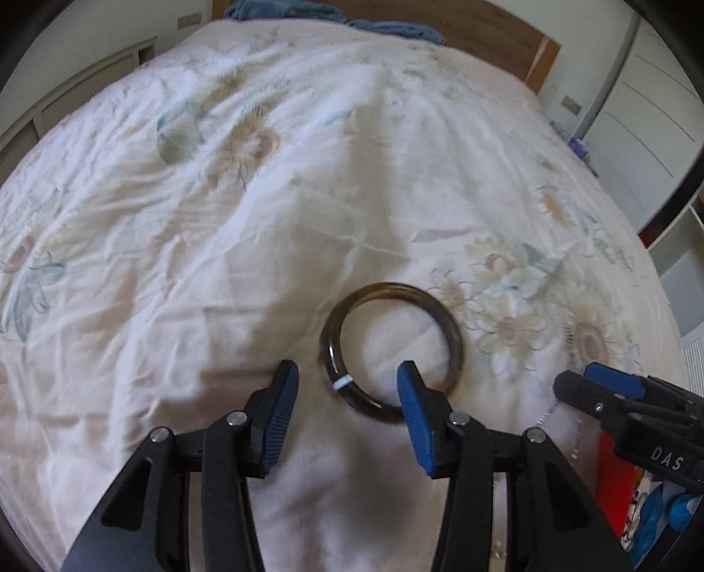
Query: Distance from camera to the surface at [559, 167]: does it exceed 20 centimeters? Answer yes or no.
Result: yes
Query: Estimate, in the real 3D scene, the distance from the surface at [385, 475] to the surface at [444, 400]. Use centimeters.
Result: About 5.2 centimeters apart.
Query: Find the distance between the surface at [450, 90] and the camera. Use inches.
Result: Estimated at 17.4 inches.
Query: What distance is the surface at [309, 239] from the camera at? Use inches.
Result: It's 5.3 inches away.
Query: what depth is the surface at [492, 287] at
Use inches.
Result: About 6.4 inches from the camera.
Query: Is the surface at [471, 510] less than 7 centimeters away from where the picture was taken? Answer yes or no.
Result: yes
